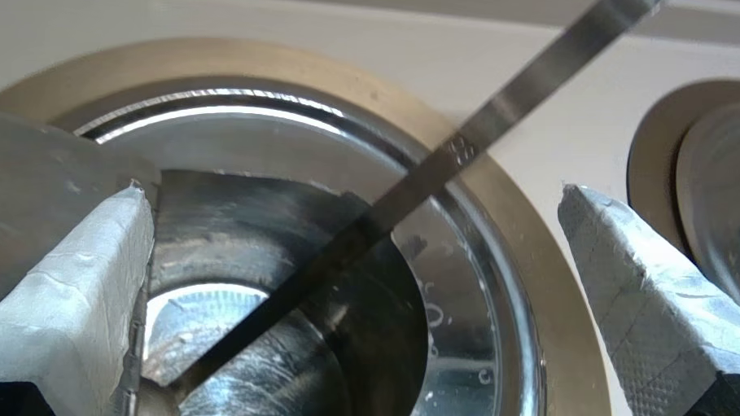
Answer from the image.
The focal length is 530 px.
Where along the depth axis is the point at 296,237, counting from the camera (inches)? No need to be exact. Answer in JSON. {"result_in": 9}
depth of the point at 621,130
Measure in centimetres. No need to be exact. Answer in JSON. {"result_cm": 36}
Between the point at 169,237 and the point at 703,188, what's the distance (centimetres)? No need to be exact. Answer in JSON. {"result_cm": 31}
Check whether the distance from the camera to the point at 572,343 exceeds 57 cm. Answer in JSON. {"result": false}
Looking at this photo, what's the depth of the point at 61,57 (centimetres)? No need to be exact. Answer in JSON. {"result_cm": 26}
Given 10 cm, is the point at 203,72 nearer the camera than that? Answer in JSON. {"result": false}
